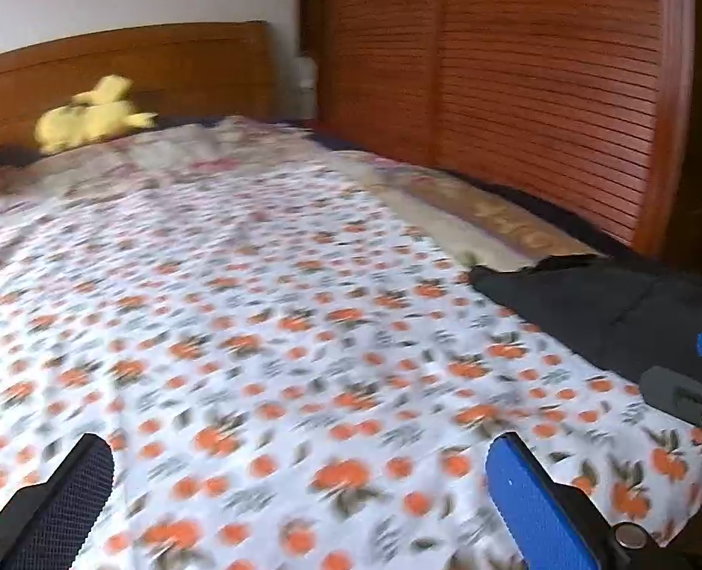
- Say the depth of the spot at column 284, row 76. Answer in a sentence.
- The range from the camera to the spot at column 284, row 76 is 208.7 cm.
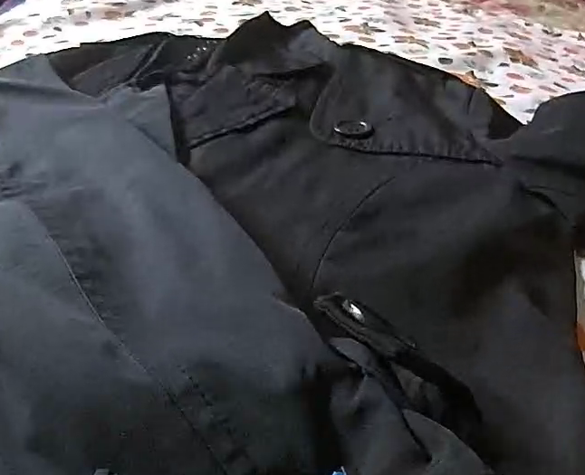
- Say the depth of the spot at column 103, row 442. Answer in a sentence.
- The range from the camera to the spot at column 103, row 442 is 11.4 cm.
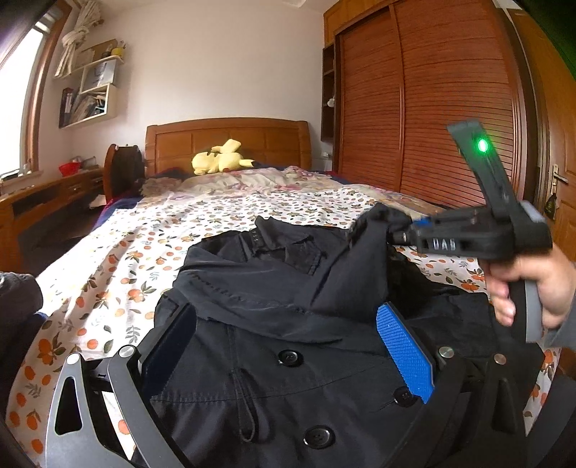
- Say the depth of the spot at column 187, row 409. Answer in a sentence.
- The range from the camera to the spot at column 187, row 409 is 14.4 cm.
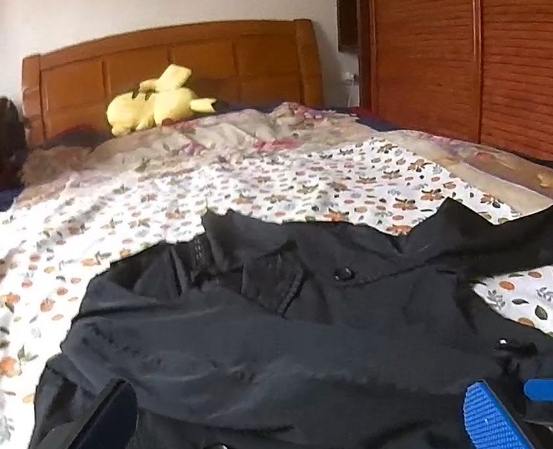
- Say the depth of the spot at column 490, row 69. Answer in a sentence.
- The range from the camera to the spot at column 490, row 69 is 101.4 cm.
